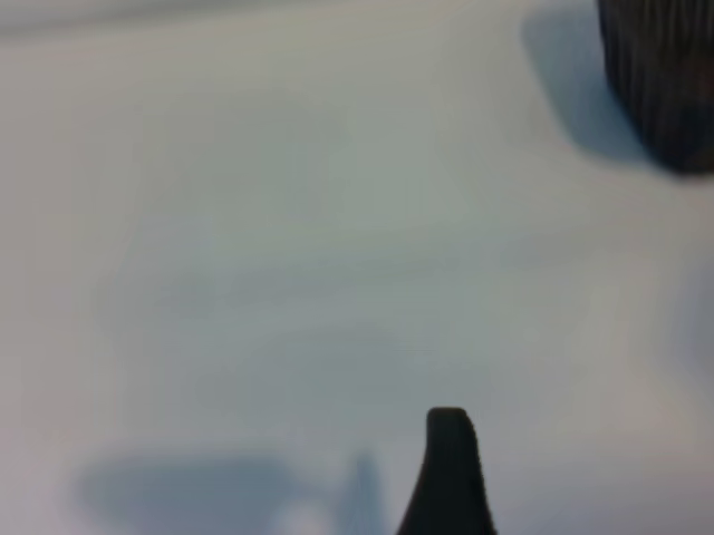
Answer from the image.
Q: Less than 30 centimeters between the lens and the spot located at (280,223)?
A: nope
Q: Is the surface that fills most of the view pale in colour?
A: Yes, it's pale.
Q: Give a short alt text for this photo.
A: Blurry close view of a pale surface with dark objects at its edges
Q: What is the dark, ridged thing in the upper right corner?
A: A dark ridged object, possibly a container
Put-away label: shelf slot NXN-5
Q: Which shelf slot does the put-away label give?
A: NXN-5
